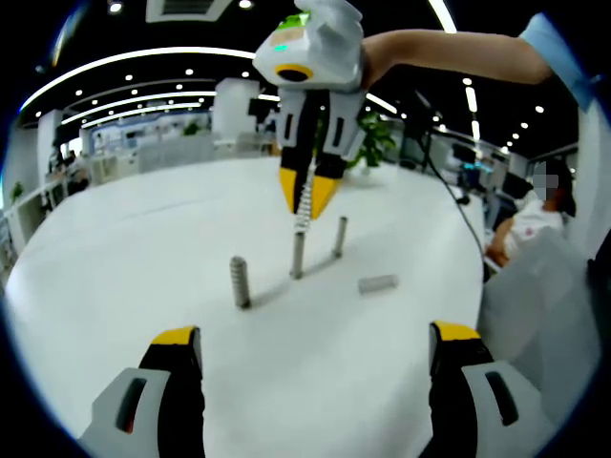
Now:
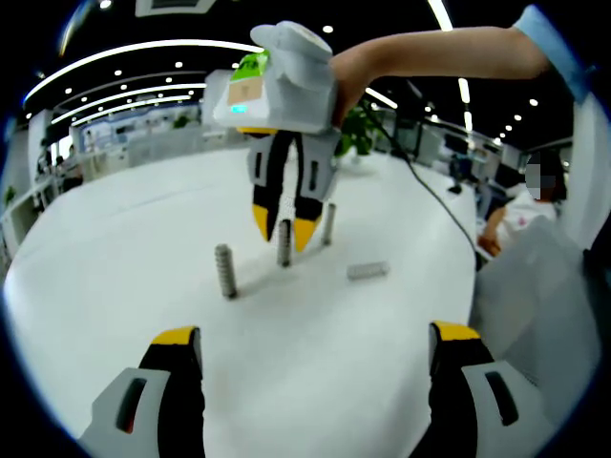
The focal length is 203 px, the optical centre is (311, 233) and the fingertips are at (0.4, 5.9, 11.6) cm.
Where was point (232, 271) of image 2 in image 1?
[246, 282]
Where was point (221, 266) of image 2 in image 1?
[235, 277]
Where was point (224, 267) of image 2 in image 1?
[239, 278]
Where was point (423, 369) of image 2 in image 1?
[424, 372]
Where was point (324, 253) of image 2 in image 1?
[335, 265]
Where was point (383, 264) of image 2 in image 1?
[393, 277]
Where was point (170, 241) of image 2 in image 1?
[182, 251]
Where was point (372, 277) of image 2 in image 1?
[382, 289]
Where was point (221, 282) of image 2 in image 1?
[235, 293]
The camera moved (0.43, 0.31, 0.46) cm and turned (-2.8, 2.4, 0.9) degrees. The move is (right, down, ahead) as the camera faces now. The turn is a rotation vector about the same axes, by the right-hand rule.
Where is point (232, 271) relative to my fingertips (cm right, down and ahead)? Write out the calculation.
Match in image 1: (246, 282)
Lens distortion: small
Without the rotation = (246, 282) rotated by (2.8, -2.4, -0.9) degrees = (238, 273)
Shift in x = 238 - 232 = 6 px, too small to triangulate
Depth ≈ 17.1 cm
Right of the camera ≈ -7.1 cm
Down from the camera ≈ 3.4 cm
Offset = (right, down, depth) - fingertips = (-7.1, 3.4, 17.1) - (0.4, 5.9, 11.6) = (-7.5, -2.5, 5.5) cm
Between the fingers? no
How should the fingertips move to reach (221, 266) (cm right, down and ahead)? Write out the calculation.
Match in image 1: (235, 277)
Lens distortion: small
Without the rotation = (235, 277) rotated by (2.8, -2.4, -0.9) degrees = (227, 269)
Shift in x = 227 - 221 = 6 px, too small to triangulate
Depth ≈ 15.9 cm
Right of the camera ≈ -7.7 cm
Down from the camera ≈ 2.8 cm
Offset = (right, down, depth) - fingertips = (-7.7, 2.8, 15.9) - (0.4, 5.9, 11.6) = (-8.1, -3.1, 4.3) cm
Between the fingers? no
